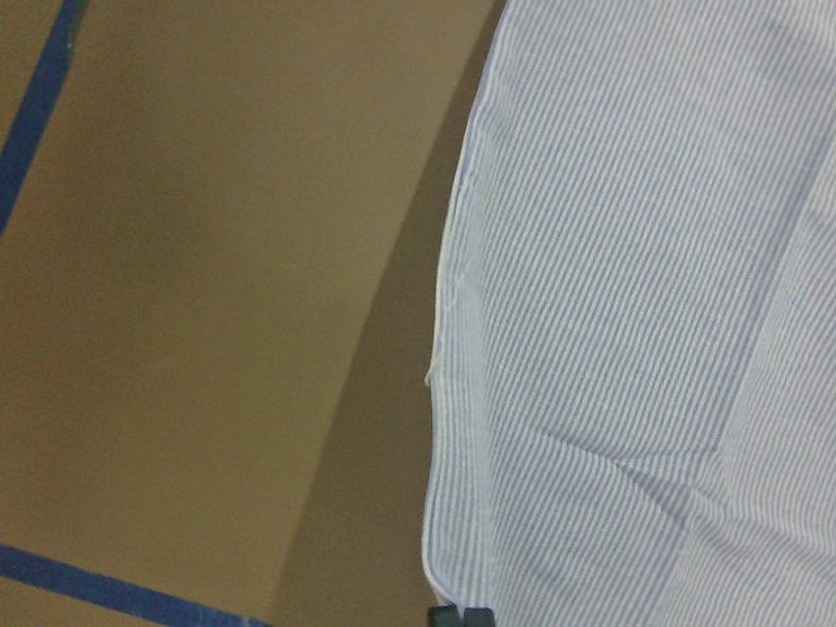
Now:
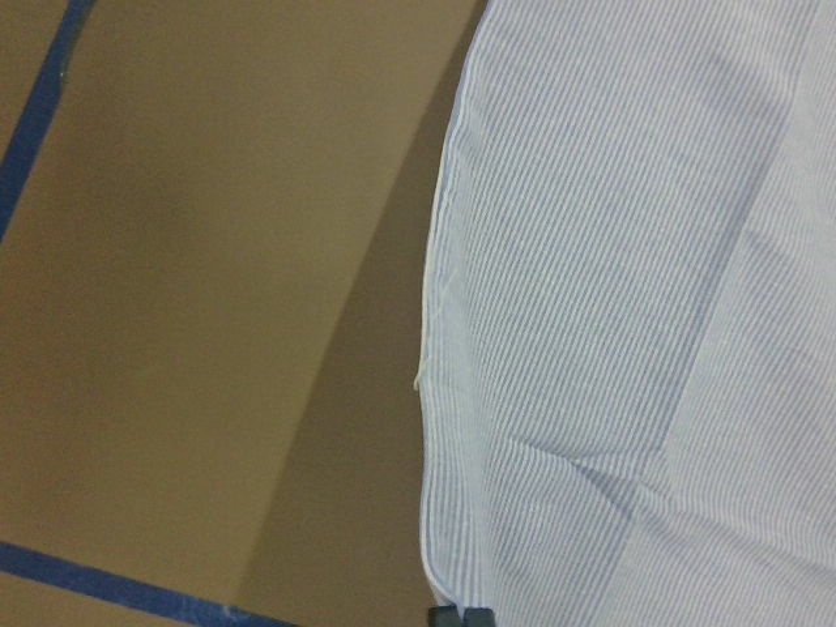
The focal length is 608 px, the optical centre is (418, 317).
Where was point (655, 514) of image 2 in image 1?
[708, 520]
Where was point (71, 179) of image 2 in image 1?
[78, 159]
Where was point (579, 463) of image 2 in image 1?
[624, 464]
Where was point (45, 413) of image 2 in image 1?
[50, 408]
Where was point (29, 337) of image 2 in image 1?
[34, 327]
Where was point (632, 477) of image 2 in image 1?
[685, 481]
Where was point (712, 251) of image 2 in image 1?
[769, 233]
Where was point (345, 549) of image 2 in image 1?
[370, 556]
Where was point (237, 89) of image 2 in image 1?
[253, 61]
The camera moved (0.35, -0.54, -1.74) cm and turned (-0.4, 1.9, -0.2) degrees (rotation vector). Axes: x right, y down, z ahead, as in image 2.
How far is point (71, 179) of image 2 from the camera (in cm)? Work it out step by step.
Match in image 1: (78, 159)
Lens distortion: small
With the camera's turn undone = (78, 159) rotated by (0.4, -1.9, 0.2) degrees = (51, 150)
Shift in y = 150 − 179 = -29 px
Pixels from centre = 150 − 317 = -167 px
Depth = (focal length × move down − pixels from centre × move ahead) ÷ shift = (608 × (-0.54) − (-167) × (-1.74)) ÷ (-29) = (-328.32 − 290.58) ÷ (-29) = -618.9 ÷ (-29) = 21.3 cm
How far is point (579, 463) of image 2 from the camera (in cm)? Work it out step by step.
Match in image 1: (624, 464)
Lens distortion: small
With the camera's turn undone = (624, 464) rotated by (0.4, -1.9, 0.2) degrees = (601, 459)
Shift in x = 601 − 579 = 22 px
Pixels from centre = 601 − 418 = 183 px
Depth = (focal length × move right − pixels from centre × move ahead) ÷ shift = (608 × 0.35 − 183 × (-1.74)) ÷ 22 = (212.8 − (-318.42)) ÷ 22 = 531.22 ÷ 22 = 24.1 cm
